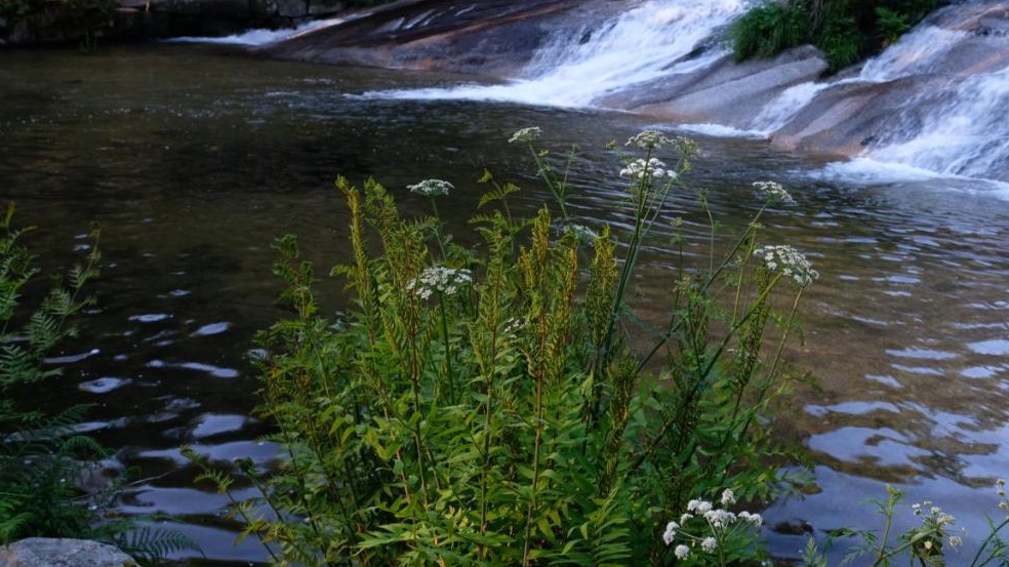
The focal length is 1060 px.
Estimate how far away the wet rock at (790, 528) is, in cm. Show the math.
Edge pixels: (771, 528), (813, 528)
Real size ≈ 16.2 cm
Size in the image = 813 − 771 = 42 px
Distance from the camera = focal length × real size ÷ size in the image = 1060 × 16.2 ÷ 42 = 408.9 cm
